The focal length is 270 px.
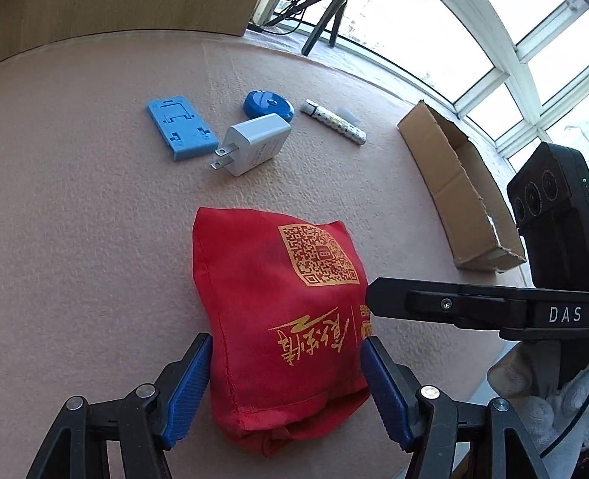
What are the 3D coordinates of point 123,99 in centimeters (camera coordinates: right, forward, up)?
(-15.1, 17.8, 13.1)

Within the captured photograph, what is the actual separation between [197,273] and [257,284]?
33 mm

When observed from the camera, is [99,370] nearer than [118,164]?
Yes

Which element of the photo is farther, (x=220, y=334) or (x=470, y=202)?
(x=470, y=202)

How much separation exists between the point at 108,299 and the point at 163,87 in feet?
0.675

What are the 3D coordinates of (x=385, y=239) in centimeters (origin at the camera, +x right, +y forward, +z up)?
(8.3, 23.2, 0.1)

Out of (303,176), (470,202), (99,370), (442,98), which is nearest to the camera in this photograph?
(99,370)

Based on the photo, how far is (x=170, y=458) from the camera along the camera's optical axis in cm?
8.7

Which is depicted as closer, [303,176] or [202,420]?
[202,420]

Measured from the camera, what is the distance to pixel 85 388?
0.279 ft

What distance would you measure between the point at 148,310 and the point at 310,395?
0.093 m

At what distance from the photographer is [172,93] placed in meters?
0.206

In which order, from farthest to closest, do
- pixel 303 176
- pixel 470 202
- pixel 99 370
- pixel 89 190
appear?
pixel 470 202
pixel 303 176
pixel 89 190
pixel 99 370

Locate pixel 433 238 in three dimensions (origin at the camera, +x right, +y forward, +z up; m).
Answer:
(0.160, 0.277, 0.004)

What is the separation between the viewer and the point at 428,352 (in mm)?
195

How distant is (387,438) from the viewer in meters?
0.141

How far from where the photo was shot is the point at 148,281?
128 millimetres

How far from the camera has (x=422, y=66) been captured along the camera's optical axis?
677mm

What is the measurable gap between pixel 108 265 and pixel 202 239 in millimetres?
59

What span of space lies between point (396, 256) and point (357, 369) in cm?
13.9

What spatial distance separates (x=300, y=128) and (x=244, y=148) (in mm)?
110

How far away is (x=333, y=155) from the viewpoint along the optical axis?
256 mm

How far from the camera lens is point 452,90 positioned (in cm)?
79.7
